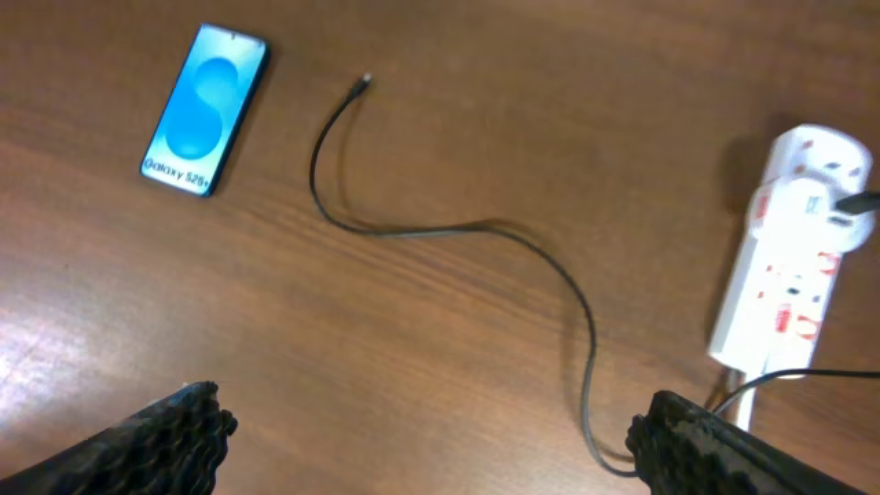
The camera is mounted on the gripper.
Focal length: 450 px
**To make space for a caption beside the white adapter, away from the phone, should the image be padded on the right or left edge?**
Right

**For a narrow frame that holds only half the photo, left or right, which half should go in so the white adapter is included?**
Right

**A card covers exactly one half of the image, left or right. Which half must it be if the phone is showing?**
Right

